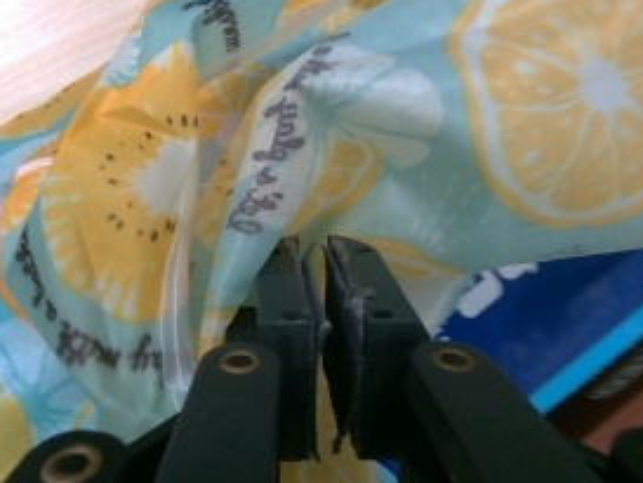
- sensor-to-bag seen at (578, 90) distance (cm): 11
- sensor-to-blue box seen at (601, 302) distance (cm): 15
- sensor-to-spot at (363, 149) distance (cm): 11
